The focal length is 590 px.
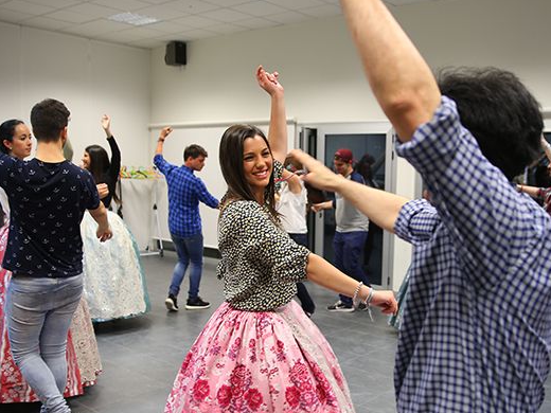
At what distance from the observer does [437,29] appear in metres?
6.78

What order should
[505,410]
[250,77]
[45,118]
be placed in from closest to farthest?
[505,410], [45,118], [250,77]

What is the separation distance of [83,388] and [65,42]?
6.86 meters

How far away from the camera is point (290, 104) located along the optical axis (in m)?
8.33

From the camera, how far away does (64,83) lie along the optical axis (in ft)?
30.1

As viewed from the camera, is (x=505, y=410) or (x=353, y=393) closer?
(x=505, y=410)

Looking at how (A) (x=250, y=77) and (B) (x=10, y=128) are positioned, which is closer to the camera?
(B) (x=10, y=128)

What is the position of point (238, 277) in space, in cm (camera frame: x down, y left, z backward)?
(26, 13, -217)

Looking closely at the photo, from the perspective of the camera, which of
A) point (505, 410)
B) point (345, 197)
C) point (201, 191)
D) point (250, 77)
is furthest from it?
point (250, 77)

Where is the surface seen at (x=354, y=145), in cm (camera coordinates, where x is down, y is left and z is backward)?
(-79, -102, -758)

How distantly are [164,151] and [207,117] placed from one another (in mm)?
1163

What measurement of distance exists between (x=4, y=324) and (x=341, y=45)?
5.70 meters

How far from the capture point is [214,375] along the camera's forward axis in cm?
205

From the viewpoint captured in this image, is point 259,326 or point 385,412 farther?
point 385,412

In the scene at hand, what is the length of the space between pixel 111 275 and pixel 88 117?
5092 mm

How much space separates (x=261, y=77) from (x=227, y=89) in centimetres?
683

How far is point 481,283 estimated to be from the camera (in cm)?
87

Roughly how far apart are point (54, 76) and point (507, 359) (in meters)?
9.24

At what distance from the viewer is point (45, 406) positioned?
2952 mm

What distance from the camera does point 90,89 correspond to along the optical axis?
952cm

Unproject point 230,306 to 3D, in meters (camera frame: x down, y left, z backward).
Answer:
(0.38, 0.17, -2.22)

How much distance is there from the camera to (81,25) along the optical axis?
28.1 ft

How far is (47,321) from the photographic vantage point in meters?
2.92
